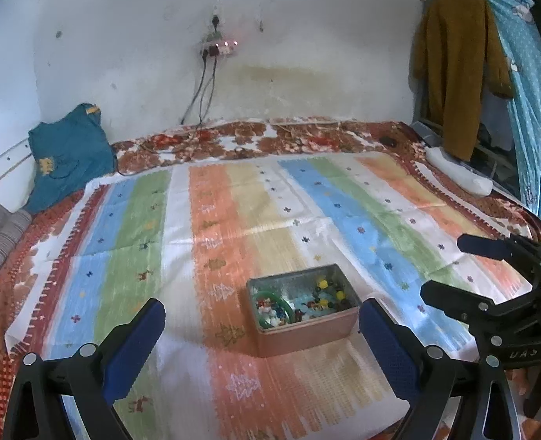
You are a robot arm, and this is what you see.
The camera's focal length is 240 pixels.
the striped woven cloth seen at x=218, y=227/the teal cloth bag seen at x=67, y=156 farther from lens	The teal cloth bag.
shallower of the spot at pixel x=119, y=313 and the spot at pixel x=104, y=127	The spot at pixel x=119, y=313.
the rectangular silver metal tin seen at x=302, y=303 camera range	14.1 in.
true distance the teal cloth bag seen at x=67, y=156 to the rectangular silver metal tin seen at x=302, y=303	39.8 in.
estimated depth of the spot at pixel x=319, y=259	17.8 in.
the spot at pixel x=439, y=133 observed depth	42.3 in.
